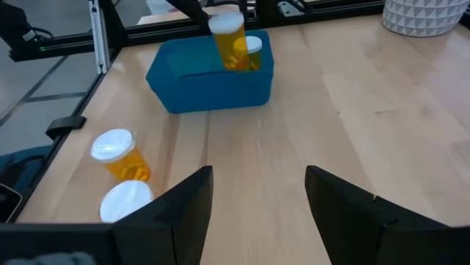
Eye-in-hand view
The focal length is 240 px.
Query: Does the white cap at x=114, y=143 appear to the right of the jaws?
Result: No.
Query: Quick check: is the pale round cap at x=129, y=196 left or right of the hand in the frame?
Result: Left.
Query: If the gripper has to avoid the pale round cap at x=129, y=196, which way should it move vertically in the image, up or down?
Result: Up.
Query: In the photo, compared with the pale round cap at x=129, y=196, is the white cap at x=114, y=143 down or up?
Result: Up.
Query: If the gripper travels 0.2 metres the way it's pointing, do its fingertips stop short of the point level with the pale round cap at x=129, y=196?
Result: No.
